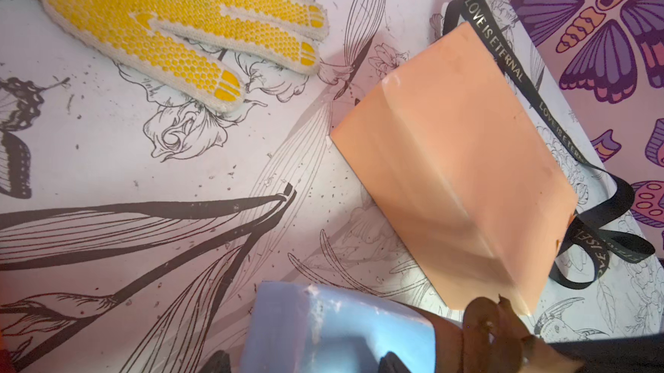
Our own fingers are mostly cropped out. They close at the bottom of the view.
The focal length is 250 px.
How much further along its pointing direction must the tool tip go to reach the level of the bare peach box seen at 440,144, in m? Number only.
0.099
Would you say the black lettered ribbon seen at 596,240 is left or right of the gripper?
right
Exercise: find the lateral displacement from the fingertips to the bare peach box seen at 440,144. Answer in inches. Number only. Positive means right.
3.3
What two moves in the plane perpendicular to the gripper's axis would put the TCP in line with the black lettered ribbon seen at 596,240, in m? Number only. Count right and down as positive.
0.322, 0.055
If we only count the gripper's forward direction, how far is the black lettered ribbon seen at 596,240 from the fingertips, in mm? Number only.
180
